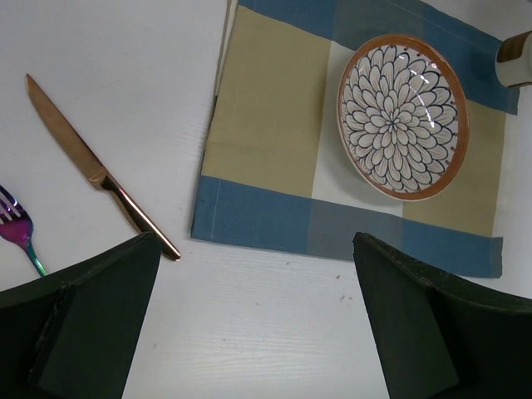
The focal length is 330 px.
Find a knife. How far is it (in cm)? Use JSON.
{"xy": [65, 135], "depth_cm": 29.7}
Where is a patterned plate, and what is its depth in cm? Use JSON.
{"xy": [403, 122], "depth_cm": 42.6}
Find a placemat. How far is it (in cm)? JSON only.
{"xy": [281, 189], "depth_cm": 36.9}
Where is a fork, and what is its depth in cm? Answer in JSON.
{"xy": [15, 220], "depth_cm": 28.1}
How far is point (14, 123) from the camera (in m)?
0.284
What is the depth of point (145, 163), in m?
0.322
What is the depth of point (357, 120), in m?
0.400
